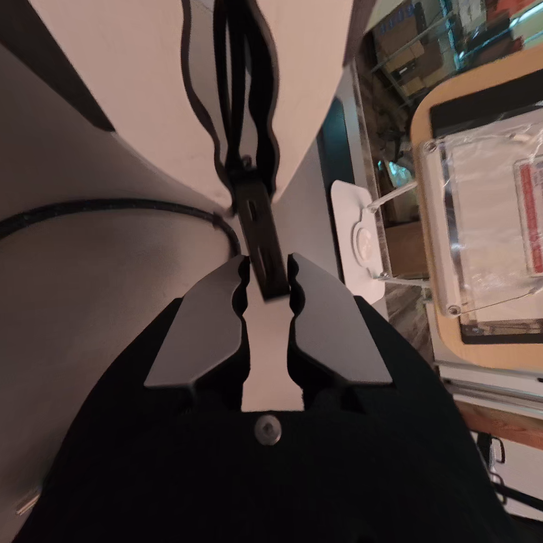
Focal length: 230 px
Can you tell how far the spot at pixel <412, 241> is from the camera in metres? Just the number.
Answer:
2.38
Depth estimate for the spot at pixel <370, 222>, please. (Unit: metres) Just the number.
Answer:
0.46
Check the photo: how much farther is the spot at pixel <458, 55> than the spot at pixel <23, 301> in metres? Just the number.
Answer:
2.72
Could you check if the spot at pixel <3, 125> is closer to the camera than 0.07 meters? (yes/no)
Answer:
No
camera to the spot at pixel <377, 168> distance pls
(Unit: metres) Just the number.
Answer:
2.66
What depth would a depth sensor at the camera report for the spot at pixel <360, 69> in metres? Just the number.
Answer:
2.63
Using depth, how far is the spot at pixel <370, 222> from the spot at pixel <412, 241> in metres? Just the number.
Answer:
2.31
